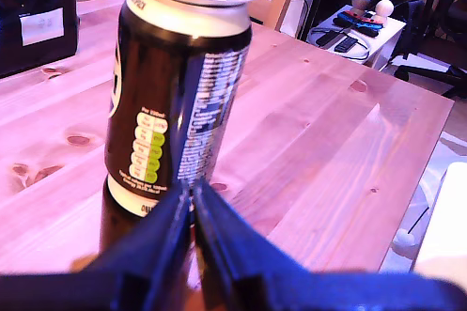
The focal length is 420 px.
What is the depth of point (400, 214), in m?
0.427
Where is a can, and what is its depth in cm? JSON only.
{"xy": [181, 53], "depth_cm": 18.0}
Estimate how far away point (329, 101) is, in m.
0.599
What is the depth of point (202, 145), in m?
0.215
